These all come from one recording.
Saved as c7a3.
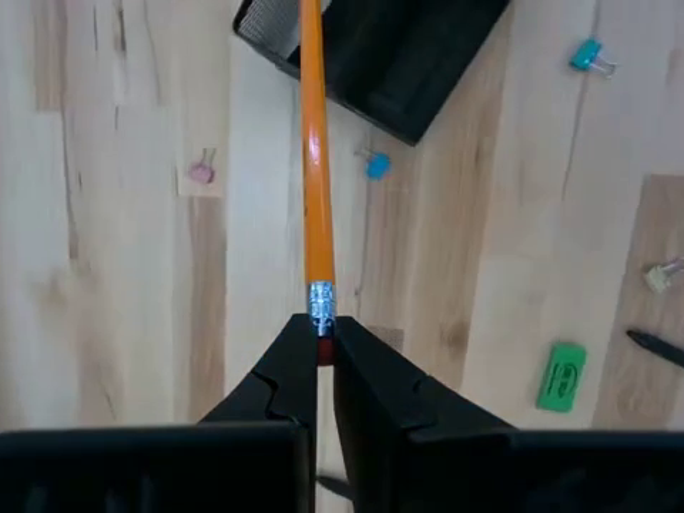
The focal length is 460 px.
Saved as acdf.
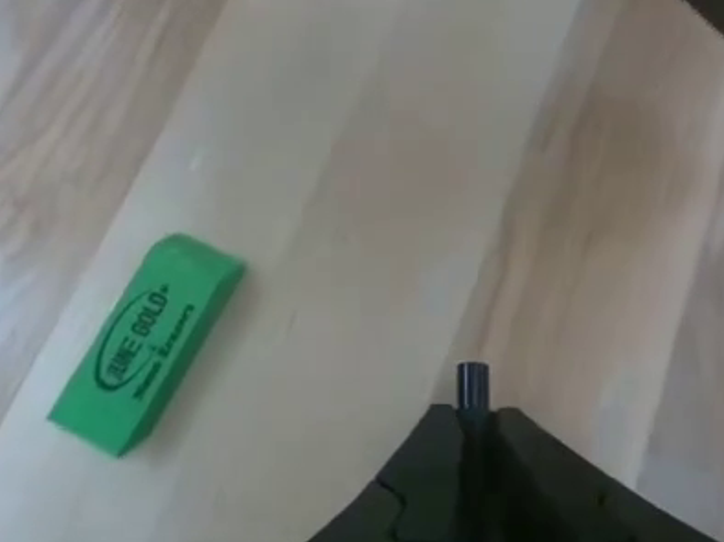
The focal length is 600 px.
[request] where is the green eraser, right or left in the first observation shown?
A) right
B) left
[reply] A
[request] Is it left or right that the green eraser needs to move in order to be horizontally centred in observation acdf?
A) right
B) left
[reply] A
